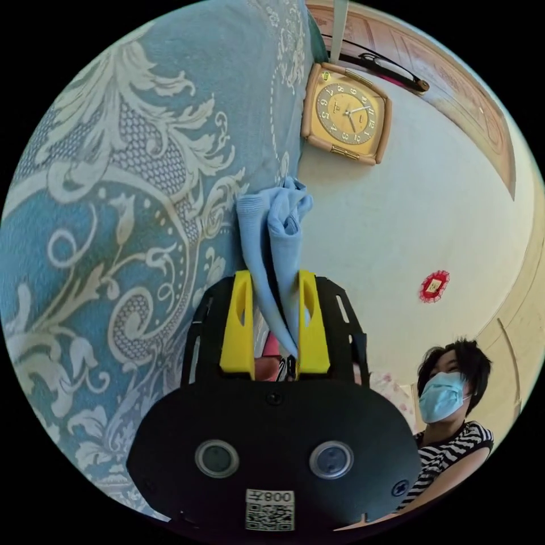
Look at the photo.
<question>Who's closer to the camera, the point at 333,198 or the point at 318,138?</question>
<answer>The point at 318,138</answer>
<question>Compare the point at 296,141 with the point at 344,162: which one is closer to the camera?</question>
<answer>The point at 296,141</answer>
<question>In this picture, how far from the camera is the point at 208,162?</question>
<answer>Approximately 0.086m</answer>
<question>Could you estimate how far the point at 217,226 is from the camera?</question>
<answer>Approximately 0.130m</answer>
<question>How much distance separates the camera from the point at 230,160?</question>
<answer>Approximately 0.111m</answer>
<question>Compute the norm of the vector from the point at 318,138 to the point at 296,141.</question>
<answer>Approximately 0.122m</answer>
